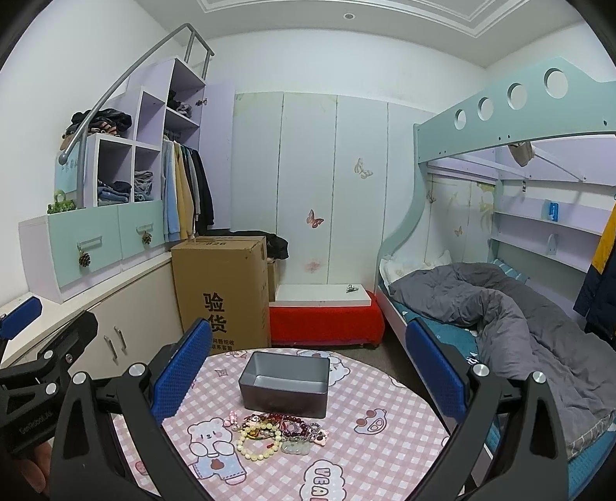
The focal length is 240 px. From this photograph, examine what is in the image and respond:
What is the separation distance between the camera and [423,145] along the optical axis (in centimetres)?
145.0

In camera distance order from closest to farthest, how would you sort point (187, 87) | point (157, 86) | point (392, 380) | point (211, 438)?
1. point (211, 438)
2. point (392, 380)
3. point (157, 86)
4. point (187, 87)

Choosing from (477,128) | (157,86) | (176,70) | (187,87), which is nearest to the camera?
(477,128)

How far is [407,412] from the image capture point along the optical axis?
12.70 inches

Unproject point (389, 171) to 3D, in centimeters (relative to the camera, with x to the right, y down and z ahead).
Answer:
(59.9, -57.9, 163.0)

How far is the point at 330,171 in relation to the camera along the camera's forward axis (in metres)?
1.64

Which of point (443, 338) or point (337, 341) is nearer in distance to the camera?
point (443, 338)

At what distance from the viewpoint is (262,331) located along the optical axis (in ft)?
3.77

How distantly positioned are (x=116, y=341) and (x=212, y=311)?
52.5 cm

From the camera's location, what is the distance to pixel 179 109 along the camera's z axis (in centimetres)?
120.5

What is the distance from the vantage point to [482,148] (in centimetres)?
83.5

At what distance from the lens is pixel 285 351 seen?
0.52 meters

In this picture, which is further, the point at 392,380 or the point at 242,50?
the point at 242,50

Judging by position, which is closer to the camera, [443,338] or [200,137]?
[443,338]

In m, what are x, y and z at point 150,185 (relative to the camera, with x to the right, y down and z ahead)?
(-0.842, -0.348, 1.056)

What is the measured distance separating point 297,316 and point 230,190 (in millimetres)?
970

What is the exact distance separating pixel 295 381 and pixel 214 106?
1.77 m

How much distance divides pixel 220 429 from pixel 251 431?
0.05m

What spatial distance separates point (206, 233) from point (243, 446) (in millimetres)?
1435

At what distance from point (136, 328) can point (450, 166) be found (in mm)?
2205

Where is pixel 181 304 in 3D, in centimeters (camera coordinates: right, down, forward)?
(-64.2, 27.1, 108.6)

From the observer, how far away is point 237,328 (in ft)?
3.69

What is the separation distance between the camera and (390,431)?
0.940 feet
